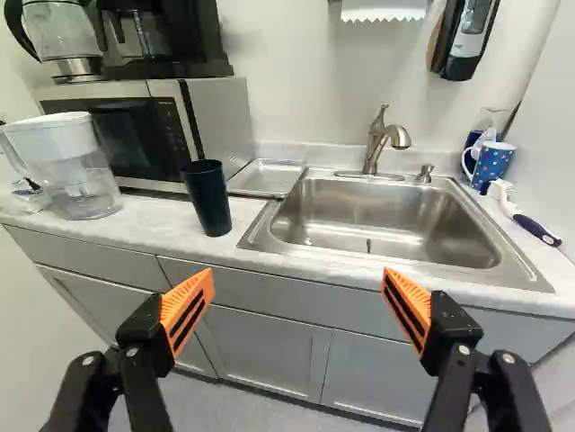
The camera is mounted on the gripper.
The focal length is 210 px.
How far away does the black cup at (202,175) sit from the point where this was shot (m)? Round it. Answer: Looks like 0.43 m.
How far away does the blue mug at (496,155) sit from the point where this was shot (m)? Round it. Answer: Looks like 0.64 m.
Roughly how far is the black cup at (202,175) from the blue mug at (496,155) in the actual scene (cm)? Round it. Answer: It comes to 83 cm.
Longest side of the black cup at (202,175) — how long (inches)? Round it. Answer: It measures roughly 7 in.
